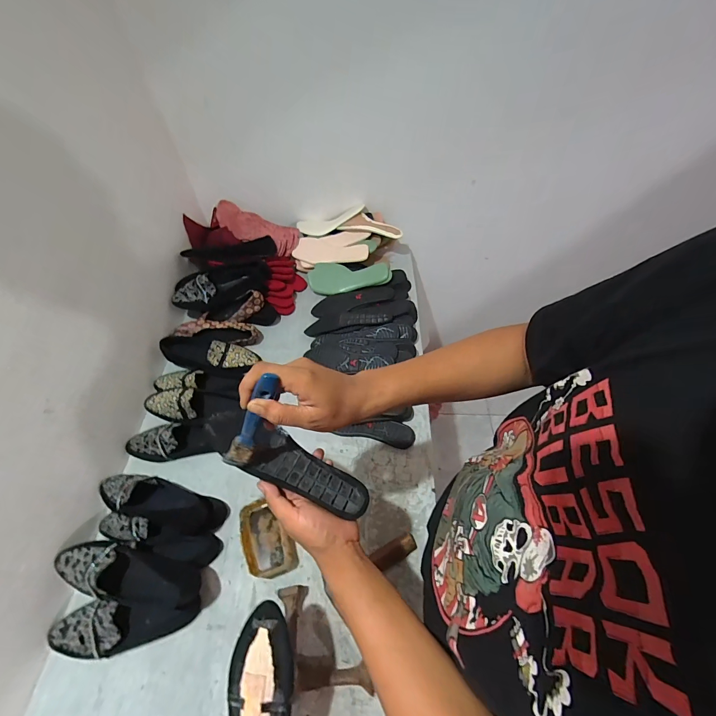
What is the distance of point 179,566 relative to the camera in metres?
0.589

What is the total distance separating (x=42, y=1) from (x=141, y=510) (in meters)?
1.043

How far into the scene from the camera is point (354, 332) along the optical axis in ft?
3.002

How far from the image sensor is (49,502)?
579 millimetres

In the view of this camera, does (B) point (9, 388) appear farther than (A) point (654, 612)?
Yes

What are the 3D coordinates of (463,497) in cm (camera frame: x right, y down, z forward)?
(12.1, 16.0, 38.8)

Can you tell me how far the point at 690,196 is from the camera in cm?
112.3

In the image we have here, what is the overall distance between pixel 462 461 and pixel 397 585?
2.893ft

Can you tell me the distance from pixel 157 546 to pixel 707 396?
2.685 feet

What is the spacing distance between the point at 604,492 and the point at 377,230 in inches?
38.22

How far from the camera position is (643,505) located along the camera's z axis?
19.1 cm

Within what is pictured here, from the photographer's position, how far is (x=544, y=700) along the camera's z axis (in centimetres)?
19.6

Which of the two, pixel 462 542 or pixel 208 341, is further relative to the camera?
pixel 208 341

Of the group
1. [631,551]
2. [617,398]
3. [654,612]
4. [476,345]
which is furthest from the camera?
[476,345]

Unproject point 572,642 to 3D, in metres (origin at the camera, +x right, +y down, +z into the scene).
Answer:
(0.127, 0.168, 0.200)

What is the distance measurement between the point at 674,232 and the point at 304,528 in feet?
5.094

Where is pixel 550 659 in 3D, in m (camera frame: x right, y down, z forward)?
(0.119, 0.186, 0.208)

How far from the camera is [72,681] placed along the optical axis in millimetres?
560

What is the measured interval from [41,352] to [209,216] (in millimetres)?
745

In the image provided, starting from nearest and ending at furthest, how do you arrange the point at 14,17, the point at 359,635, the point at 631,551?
the point at 631,551 → the point at 359,635 → the point at 14,17

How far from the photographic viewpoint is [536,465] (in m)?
0.277

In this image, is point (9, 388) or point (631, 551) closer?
point (631, 551)

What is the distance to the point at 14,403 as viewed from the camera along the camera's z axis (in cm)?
52.9
